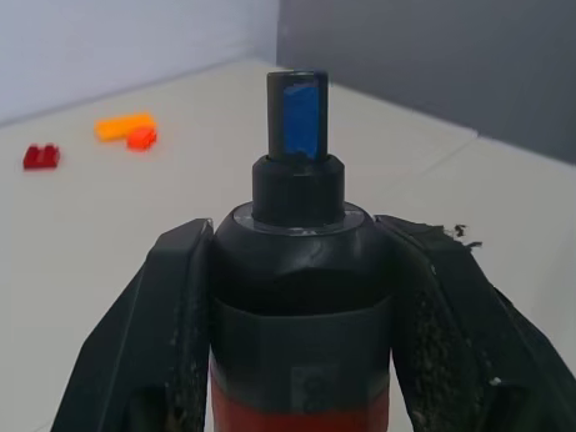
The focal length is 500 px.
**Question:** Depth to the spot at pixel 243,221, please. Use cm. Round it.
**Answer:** 9

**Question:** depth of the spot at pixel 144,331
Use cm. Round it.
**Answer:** 6

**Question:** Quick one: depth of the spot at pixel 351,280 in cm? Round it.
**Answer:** 8

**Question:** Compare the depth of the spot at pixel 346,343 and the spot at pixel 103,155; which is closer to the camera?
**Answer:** spot at pixel 346,343

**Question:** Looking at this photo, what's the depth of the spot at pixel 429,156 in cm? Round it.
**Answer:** 57

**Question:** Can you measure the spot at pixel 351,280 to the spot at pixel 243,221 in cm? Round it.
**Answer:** 2

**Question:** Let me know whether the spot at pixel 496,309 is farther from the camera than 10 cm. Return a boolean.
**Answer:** false

